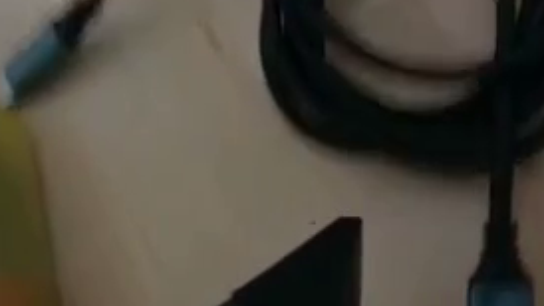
the point at x=100, y=86 depth (from camera) (cm)	19.2
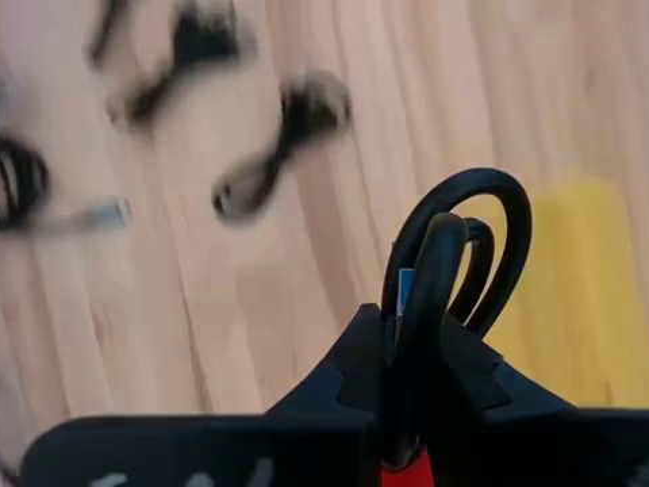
the point at x=400, y=133 depth (from camera) (cm)	31.5
